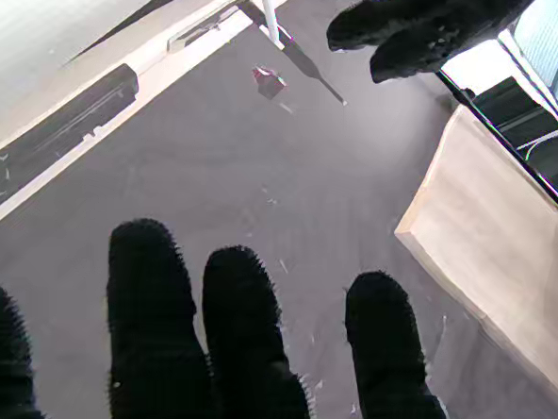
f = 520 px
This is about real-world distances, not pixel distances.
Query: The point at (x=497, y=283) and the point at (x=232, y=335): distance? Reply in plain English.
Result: My estimate is 104.6 cm.
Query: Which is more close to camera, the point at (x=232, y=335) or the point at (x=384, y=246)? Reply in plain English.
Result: The nearer one is the point at (x=232, y=335).
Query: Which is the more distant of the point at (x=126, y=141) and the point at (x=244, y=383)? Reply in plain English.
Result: I think the point at (x=126, y=141).
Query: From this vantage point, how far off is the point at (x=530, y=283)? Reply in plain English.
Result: It's roughly 109.9 cm from the lens.
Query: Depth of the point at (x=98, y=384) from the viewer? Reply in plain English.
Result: The point at (x=98, y=384) sits about 61.3 cm away.
